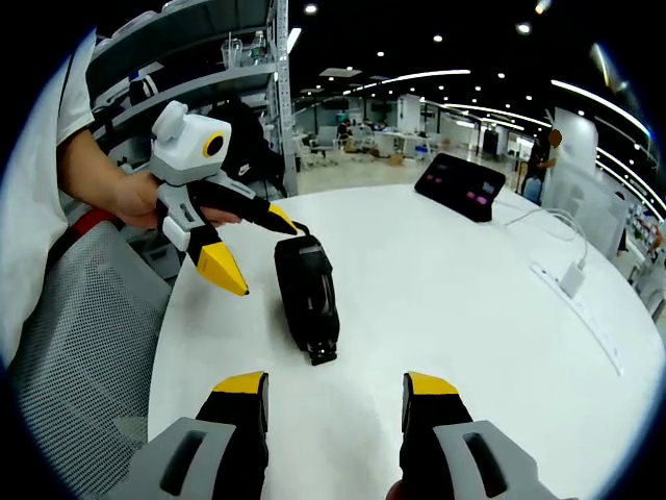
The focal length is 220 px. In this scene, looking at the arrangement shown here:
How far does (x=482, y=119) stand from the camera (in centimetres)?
372.4

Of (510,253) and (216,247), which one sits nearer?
(216,247)

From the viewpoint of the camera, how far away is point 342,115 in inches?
177.34

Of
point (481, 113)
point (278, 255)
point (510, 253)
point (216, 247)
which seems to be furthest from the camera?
point (481, 113)

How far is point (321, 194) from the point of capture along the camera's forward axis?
1.806 feet

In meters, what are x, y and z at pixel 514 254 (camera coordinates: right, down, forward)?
(0.322, -0.018, 0.300)

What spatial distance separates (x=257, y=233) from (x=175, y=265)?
1.161m

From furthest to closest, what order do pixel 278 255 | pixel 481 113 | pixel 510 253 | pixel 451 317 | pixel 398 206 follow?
pixel 481 113, pixel 398 206, pixel 510 253, pixel 451 317, pixel 278 255

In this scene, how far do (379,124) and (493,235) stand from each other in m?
5.484

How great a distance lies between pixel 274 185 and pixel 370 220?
2.482 ft

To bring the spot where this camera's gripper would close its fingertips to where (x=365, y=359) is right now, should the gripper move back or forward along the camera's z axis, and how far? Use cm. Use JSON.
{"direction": "forward", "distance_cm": 6.3}

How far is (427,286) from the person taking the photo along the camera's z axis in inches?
10.07

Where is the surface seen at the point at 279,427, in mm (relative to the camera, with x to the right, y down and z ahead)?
(-45, 131, 137)

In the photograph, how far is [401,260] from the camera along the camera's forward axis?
0.303m

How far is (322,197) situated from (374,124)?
527.7cm

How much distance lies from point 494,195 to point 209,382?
587mm

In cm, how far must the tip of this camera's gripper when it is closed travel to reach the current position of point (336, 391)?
6.1

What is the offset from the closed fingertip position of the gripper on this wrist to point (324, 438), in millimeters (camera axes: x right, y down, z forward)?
(-13, 71, 5)

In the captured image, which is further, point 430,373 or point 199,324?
point 199,324

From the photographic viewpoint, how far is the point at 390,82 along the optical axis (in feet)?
13.038

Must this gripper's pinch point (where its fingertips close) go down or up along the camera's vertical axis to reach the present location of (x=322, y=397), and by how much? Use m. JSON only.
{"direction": "down", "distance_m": 0.050}

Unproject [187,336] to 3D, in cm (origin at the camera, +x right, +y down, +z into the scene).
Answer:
(-17.3, 8.5, 20.6)

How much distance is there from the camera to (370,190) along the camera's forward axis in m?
0.571

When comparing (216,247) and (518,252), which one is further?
(518,252)

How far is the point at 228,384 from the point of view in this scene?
8.3cm

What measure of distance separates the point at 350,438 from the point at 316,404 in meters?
0.040

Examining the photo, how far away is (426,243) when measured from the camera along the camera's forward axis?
0.339 metres
